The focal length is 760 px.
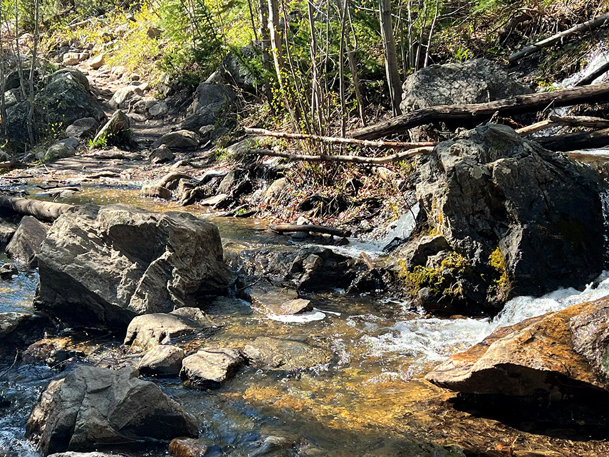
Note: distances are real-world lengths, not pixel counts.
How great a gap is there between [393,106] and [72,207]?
216 inches

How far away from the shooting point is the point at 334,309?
8.10 meters

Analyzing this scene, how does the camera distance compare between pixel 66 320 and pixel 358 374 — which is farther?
pixel 66 320

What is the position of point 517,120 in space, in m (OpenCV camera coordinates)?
(2.83, -1.40, 10.74)

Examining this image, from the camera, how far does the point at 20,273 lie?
9.79 meters

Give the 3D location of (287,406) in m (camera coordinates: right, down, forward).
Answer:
(-0.14, 1.40, 5.87)

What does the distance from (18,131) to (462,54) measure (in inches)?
468

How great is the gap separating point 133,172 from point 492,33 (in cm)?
749

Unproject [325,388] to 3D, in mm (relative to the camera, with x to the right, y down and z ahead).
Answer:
(170, 1315, 6156)

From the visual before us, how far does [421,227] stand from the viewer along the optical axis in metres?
8.69

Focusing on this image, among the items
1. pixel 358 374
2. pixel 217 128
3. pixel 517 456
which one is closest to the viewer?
pixel 517 456

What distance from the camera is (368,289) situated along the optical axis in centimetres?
854

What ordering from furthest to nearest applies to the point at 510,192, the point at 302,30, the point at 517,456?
the point at 302,30 > the point at 510,192 > the point at 517,456

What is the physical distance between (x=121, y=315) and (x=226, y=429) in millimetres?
2647

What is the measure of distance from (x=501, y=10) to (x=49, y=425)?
38.2ft

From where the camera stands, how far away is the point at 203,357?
21.7ft

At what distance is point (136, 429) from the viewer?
539 cm

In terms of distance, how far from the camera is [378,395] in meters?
6.01

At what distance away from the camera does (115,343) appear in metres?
7.55

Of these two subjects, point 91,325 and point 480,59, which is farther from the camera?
point 480,59

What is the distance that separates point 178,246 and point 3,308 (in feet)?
7.19

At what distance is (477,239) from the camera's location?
26.0 feet

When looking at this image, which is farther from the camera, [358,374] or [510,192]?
[510,192]
